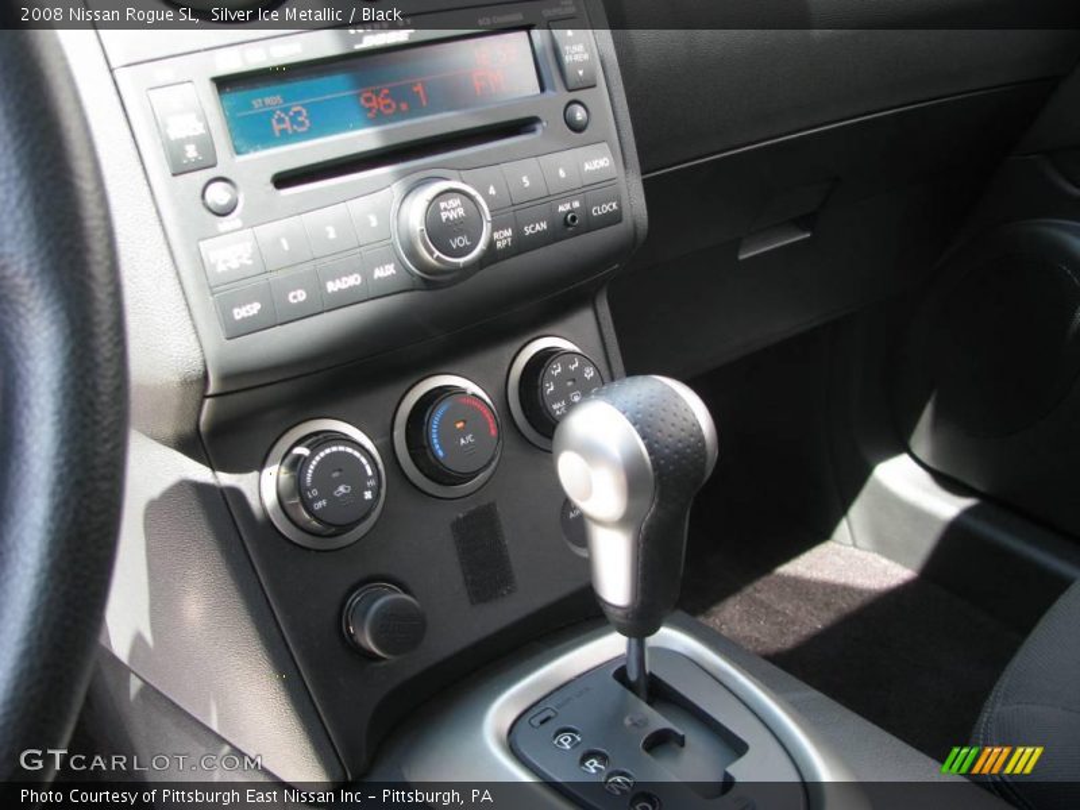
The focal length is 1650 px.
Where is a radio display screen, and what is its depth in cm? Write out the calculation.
Location: (377, 91)
Edge pixels: (226, 118), (531, 61)
Size in the image = √((531 - 226)² + (118 - 61)²) = 310 px
True size ≈ 14.0 cm
Distance = focal length × true size / size in the image = 1650 × 14.0 / 310 = 74.5 cm
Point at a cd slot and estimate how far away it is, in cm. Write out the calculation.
Location: (405, 153)
Edge pixels: (273, 180), (540, 123)
Size in the image = √((540 - 273)² + (180 - 123)²) = 273 px
True size ≈ 12.5 cm
Distance = focal length × true size / size in the image = 1650 × 12.5 / 273 = 75.5 cm
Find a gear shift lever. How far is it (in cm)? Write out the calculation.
Location: (636, 496)
Edge pixels: (636, 690), (639, 377)
Size in the image = √((639 - 636)² + (690 - 377)²) = 313 px
True size ≈ 12.9 cm
Distance = focal length × true size / size in the image = 1650 × 12.9 / 313 = 68.0 cm
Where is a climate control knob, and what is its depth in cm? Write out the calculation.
Location: (323, 485)
Edge pixels: (315, 547), (331, 420)
Size in the image = √((331 - 315)² + (547 - 420)²) = 128 px
True size ≈ 5.8 cm
Distance = focal length × true size / size in the image = 1650 × 5.8 / 128 = 74.8 cm
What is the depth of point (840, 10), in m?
1.004
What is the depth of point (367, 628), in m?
0.760
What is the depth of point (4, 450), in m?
0.534
